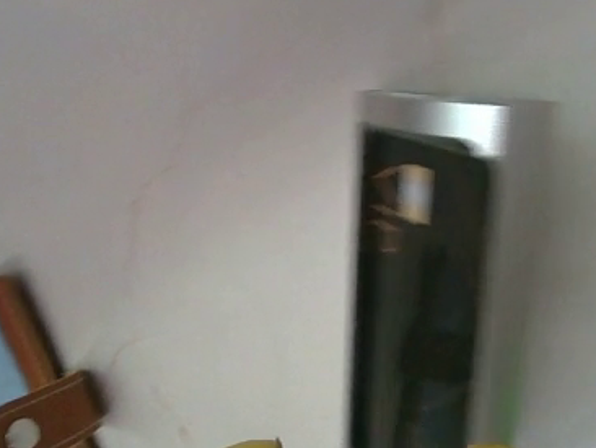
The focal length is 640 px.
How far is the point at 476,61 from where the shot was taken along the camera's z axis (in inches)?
5.71

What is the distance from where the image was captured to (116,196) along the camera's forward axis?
212 millimetres

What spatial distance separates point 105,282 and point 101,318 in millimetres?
14

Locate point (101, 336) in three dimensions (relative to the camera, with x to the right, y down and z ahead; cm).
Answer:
(-6.7, 3.9, 22.8)

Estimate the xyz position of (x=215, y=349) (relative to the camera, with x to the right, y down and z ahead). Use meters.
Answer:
(-0.025, 0.039, 0.203)

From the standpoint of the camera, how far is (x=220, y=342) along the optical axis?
0.660 ft

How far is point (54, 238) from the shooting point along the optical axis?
0.758 ft

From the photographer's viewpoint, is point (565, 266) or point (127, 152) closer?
point (565, 266)

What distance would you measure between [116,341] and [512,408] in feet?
0.443

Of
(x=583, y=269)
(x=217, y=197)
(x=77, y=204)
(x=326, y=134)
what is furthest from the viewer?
(x=77, y=204)

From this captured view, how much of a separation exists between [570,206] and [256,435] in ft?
0.393

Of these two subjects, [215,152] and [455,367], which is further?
[215,152]

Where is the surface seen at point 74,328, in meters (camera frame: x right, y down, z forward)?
(-0.079, 0.037, 0.235)

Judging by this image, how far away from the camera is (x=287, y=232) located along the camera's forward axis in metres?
0.181

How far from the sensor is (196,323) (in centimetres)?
20.5

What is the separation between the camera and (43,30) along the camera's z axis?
21.4 cm

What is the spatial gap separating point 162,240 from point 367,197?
8.6 centimetres

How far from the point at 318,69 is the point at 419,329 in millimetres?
75

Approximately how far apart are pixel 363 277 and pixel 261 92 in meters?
0.062

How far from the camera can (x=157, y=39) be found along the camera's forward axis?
0.628 feet

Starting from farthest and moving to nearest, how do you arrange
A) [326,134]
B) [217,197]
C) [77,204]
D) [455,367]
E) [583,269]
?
[77,204], [217,197], [326,134], [583,269], [455,367]

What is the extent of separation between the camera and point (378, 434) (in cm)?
14.5
